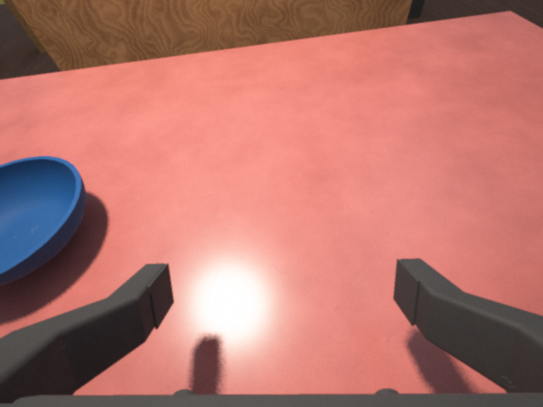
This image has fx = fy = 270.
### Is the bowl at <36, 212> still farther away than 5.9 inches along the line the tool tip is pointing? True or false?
false

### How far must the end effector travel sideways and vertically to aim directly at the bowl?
left: 6.7 inches / up: 0.1 inches

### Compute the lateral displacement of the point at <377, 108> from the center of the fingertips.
right: 3.3 inches

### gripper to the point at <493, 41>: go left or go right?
right

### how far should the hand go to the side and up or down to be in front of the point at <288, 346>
right: 0.1 inches / down: 1.7 inches

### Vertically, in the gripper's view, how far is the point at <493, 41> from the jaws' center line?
up: 6.0 inches

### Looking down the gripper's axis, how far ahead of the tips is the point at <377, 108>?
6.1 inches

